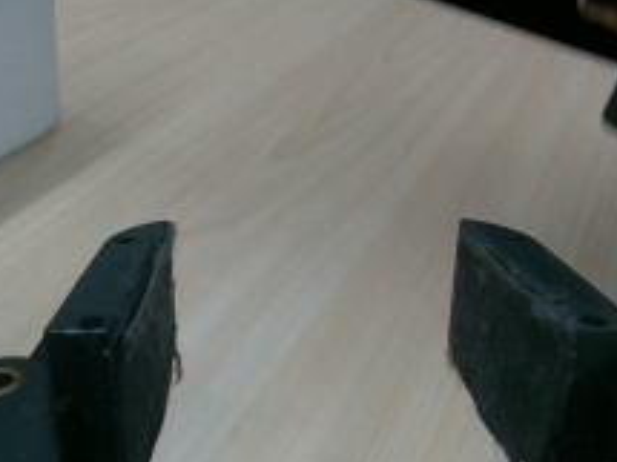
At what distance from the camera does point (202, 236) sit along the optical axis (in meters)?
0.262

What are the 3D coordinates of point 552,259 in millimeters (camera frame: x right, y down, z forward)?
(34, 4, 89)

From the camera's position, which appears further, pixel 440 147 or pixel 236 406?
pixel 440 147

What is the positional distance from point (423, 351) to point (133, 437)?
0.178 metres

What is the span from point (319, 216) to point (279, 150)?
51 millimetres

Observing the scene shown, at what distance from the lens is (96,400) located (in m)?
0.069

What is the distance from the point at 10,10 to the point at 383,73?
239mm

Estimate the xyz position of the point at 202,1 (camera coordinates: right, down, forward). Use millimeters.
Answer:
(-76, -163, 437)

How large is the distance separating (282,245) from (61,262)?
90 millimetres

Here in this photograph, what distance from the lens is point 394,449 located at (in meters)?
0.205

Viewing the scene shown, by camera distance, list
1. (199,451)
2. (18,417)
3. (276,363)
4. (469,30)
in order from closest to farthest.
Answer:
(18,417)
(199,451)
(276,363)
(469,30)

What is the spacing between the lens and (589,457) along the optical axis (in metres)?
0.076

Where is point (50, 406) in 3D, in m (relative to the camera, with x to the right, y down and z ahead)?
(-0.027, 0.018, 0.063)

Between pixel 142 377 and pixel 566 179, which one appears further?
pixel 566 179

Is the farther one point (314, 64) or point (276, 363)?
point (314, 64)

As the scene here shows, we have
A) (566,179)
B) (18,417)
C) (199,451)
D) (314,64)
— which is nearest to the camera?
(18,417)

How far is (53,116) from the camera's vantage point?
284 mm

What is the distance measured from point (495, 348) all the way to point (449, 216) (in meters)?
0.220

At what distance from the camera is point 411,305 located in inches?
10.06

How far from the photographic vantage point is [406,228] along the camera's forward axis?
0.292m

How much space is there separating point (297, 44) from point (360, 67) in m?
0.045

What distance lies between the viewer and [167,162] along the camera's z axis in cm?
29.4

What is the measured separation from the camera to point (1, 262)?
23.0cm
